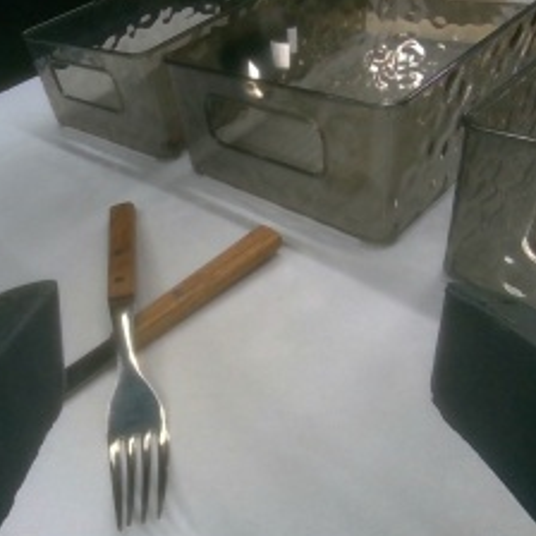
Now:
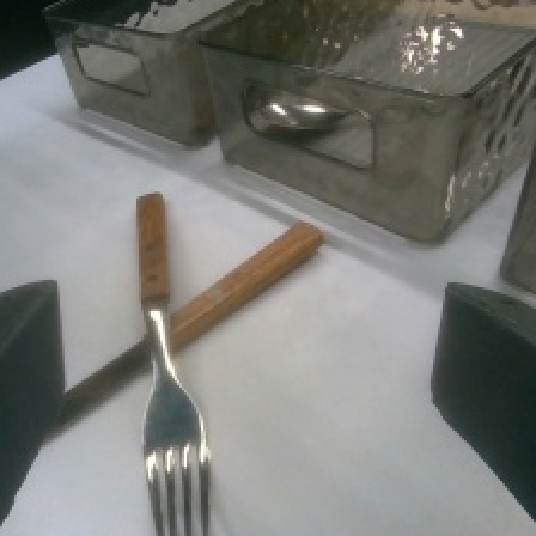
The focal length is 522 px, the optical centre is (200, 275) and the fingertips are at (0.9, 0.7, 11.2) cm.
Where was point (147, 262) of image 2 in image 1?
[115, 265]
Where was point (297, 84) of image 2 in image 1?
[255, 98]
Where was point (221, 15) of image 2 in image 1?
[188, 35]
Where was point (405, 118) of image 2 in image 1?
[350, 126]
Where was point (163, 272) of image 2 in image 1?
[130, 275]
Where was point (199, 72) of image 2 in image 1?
[167, 89]
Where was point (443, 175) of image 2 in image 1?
[388, 179]
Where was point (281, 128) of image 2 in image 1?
[244, 139]
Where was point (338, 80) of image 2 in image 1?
[288, 91]
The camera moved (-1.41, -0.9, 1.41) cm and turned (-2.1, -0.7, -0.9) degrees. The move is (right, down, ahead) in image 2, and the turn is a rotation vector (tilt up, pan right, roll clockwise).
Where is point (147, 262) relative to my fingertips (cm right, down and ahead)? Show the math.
Match in image 1: (115, 265)
Lens distortion: small
Without the rotation = (115, 265) rotated by (2.1, 0.7, 0.9) degrees = (122, 245)
Parallax in x = 122 - 147 = -25 px
Pixels from centre = 122 - 200 = -78 px
Depth = (focal length * move right - pixels from centre * move ahead) / parallax = (522 * (-1.41) - (-78) * 1.41) / (-25) = (-736.02 - (-109.98)) / (-25) = -626.04 / (-25) = 25.0 cm
Right of the camera = (x - centre x) * depth / focal length = (147 - 200) * 25.0 / 522 = -2.5 cm
Down from the camera = (y - centre y) * depth / focal length = (262 - 275) * 25.0 / 522 = -0.6 cm
From the fingertips = (right, down, depth) - fingertips = (-2.5, -0.6, 25.0) - (0.9, 0.7, 11.2) = (-3.4, -1.3, 13.8) cm
Between the fingers? no
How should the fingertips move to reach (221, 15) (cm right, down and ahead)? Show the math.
Match in image 1: (188, 35)
Lens distortion: small
Without the rotation = (188, 35) rotated by (2.1, 0.7, 0.9) degrees = (198, 11)
Parallax in x = 198 - 221 = -23 px
Pixels from centre = 198 - 200 = -2 px
Depth = (focal length * move right - pixels from centre * move ahead) / parallax = (522 * (-1.41) - (-2) * 1.41) / (-23) = (-736.02 - (-2.82)) / (-23) = -733.2 / (-23) = 31.9 cm
Right of the camera = (x - centre x) * depth / focal length = (221 - 200) * 31.9 / 522 = 1.3 cm
Down from the camera = (y - centre y) * depth / focal length = (15 - 275) * 31.9 / 522 = -15.9 cm
From the fingertips = (right, down, depth) - fingertips = (1.3, -15.9, 31.9) - (0.9, 0.7, 11.2) = (0.4, -16.6, 20.7) cm
Between the fingers? no
